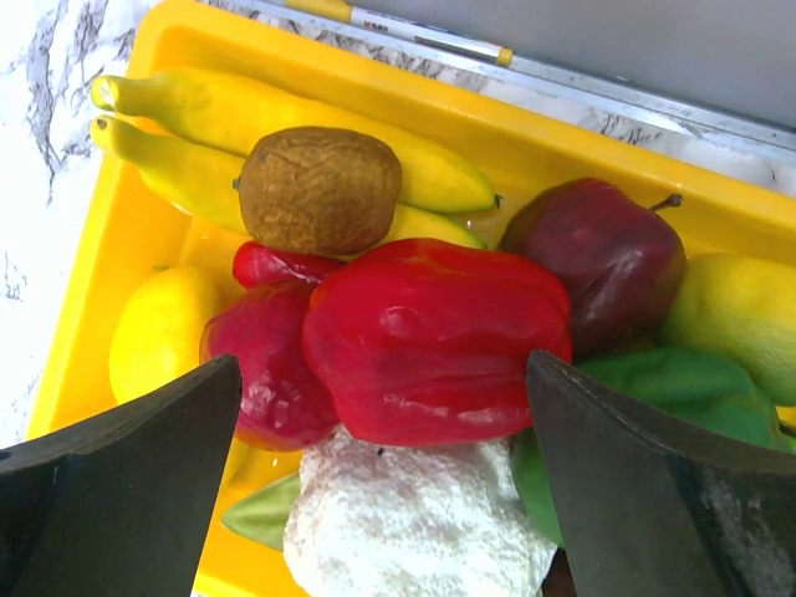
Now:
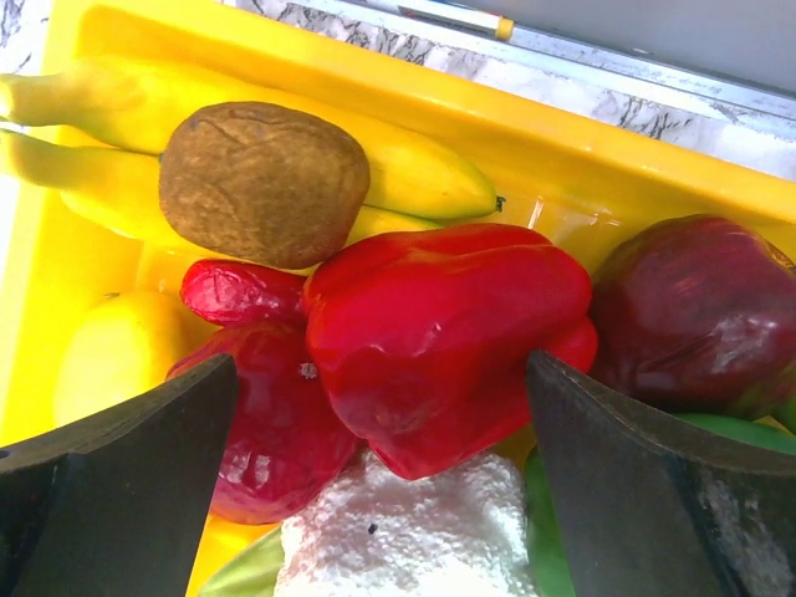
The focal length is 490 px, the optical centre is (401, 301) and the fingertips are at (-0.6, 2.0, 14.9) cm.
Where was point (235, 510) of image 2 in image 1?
[260, 441]
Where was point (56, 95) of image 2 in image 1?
[146, 94]
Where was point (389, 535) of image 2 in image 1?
[395, 456]
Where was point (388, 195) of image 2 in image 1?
[407, 191]
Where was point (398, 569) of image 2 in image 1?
[400, 482]
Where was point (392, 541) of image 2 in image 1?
[397, 461]
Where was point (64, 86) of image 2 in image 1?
[152, 88]
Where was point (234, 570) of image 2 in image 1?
[255, 503]
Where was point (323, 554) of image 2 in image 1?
[338, 469]
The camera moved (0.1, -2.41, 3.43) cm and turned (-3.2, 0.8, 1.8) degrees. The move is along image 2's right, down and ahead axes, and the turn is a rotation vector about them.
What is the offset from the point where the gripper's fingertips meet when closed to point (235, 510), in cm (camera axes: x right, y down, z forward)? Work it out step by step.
Match in image 1: (260, 441)
Lens distortion: small
Corrected for the turn = (260, 441) rotated by (3.2, -0.8, -1.8) degrees = (259, 417)
Parallax in y = 417 − 510 = -93 px
Pixels from centre = 417 − 301 = 116 px
Depth = (focal length × move down − pixels from centre × move ahead) / parallax = (490 × (-2.41) − 116 × 3.43) / (-93) = (-1180.9 − 397.88) / (-93) = -1578.78 / (-93) = 17.0 cm
Right of the camera = (x − centre x) × depth / focal length = (235 − 401) × 17.0 / 490 = -5.8 cm
Down from the camera = (y − centre y) × depth / focal length = (510 − 301) × 17.0 / 490 = 7.3 cm
Offset = (right, down, depth) − fingertips = (-5.8, 7.3, 17.0) − (-0.6, 2.0, 14.9) = (-5.2, 5.3, 2.1) cm
Would the fingertips close on that exact spot? no
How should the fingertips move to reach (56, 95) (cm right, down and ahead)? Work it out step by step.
Match in image 1: (146, 94)
Lens distortion: small
Corrected for the turn = (146, 94) rotated by (3.2, -0.8, -1.8) degrees = (124, 68)
Parallax in x = 124 − 56 = 68 px
Pixels from centre = 124 − 401 = -277 px
Depth = (focal length × move right − pixels from centre × move ahead) / parallax = (490 × 0.1 − (-277) × 3.43) / 68 = (49 − (-950.11)) / 68 = 999.11 / 68 = 14.7 cm
Right of the camera ≈ -10.5 cm
Down from the camera ≈ -6.3 cm
Offset = (right, down, depth) − fingertips = (-10.5, -6.3, 14.7) − (-0.6, 2.0, 14.9) = (-9.9, -8.3, -0.2) cm
Would the fingertips close on that exact spot? no
